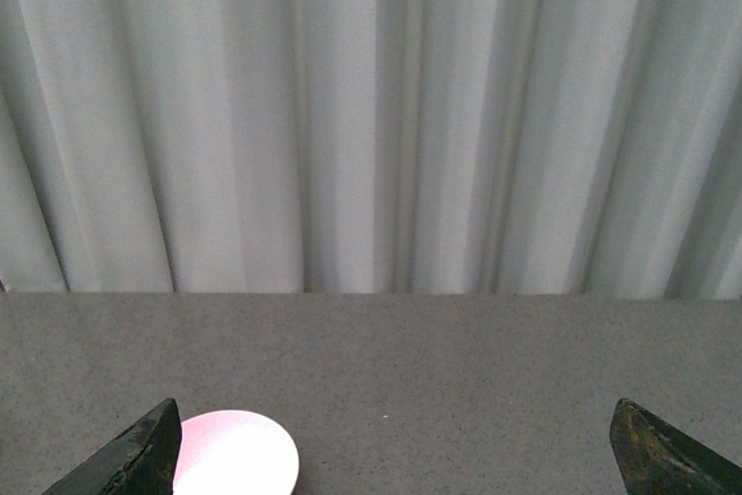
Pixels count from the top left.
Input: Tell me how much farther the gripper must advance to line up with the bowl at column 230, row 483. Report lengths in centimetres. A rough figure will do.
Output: 22 centimetres
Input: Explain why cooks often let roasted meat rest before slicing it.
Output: Resting helps the meat hold on to its juices when it is cut.
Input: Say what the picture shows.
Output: A pale pink round object sits on a dark grey speckled surface in front of a light grey curtain, with dark gripper fingers at the lower left and right.
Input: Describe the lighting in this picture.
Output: The lighting is dim and fairly even, though the pale pink object looks very bright.
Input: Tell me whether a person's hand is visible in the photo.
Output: No, there's no hand.
